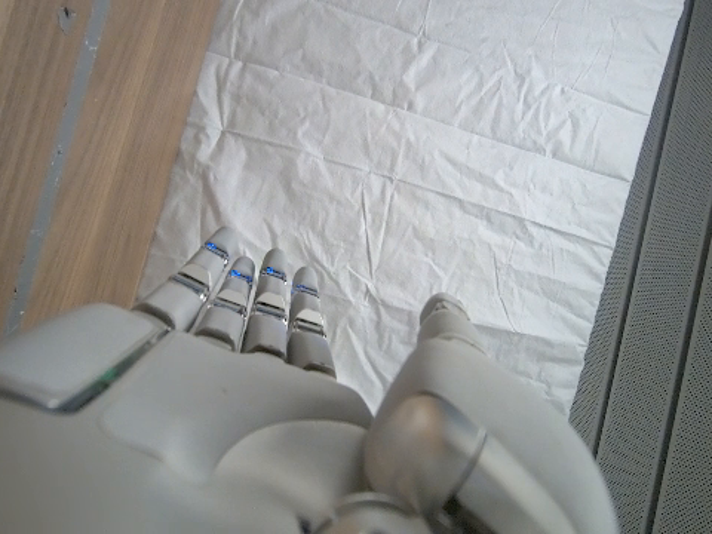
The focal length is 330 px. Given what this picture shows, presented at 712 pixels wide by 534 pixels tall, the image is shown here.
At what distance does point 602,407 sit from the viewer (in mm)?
1374

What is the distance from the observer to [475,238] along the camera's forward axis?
2.079 ft

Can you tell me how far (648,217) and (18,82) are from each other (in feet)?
5.924

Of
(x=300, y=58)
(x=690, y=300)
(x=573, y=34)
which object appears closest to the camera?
(x=300, y=58)

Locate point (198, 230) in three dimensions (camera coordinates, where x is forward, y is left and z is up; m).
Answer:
(0.491, 0.249, 0.053)

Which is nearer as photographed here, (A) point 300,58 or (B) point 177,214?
(B) point 177,214

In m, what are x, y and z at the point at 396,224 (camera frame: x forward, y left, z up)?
(0.589, -0.068, 0.068)

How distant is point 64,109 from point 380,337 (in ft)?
1.634

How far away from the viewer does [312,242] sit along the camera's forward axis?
1.792ft

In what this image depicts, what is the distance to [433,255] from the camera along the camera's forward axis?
2.003 ft

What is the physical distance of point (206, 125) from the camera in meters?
0.502

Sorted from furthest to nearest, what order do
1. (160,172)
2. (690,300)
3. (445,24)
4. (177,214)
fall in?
(690,300), (445,24), (177,214), (160,172)

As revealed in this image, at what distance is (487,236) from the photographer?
2.101 feet

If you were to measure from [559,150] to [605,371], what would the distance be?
109.0 cm

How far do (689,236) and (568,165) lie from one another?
3.141 ft

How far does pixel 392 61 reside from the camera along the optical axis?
1.914 ft

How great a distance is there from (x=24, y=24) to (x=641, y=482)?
1.734 m

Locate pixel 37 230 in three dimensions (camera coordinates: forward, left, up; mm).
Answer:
(232, 251, 27)

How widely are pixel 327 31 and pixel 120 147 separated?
1.281ft

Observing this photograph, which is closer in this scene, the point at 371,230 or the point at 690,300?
the point at 371,230

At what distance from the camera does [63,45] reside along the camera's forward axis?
21.5 centimetres

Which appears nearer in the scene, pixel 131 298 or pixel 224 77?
pixel 131 298

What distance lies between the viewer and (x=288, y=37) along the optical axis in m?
0.539
